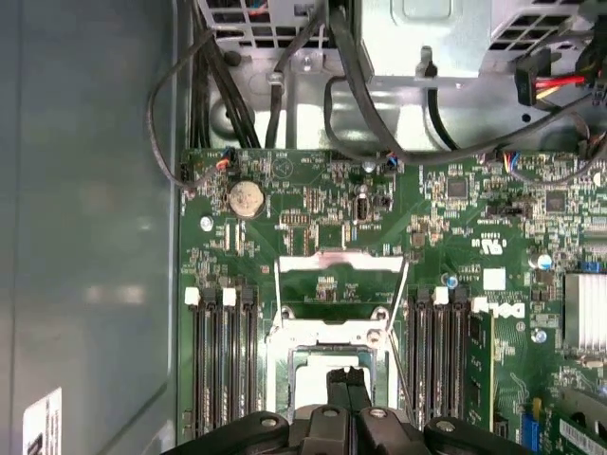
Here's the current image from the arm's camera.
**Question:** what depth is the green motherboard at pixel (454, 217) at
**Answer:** ~21.9 centimetres

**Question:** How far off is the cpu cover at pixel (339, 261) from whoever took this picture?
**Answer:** ~21.8 centimetres

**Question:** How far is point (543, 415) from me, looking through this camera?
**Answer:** ~20.4 centimetres

